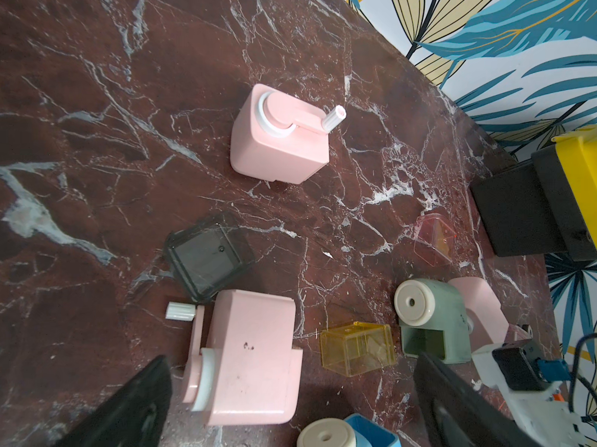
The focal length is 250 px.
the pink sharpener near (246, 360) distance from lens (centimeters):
16.4
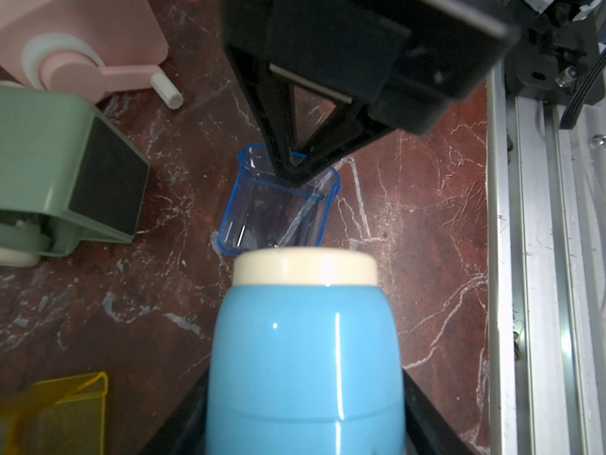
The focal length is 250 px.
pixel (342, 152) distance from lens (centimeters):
11.3
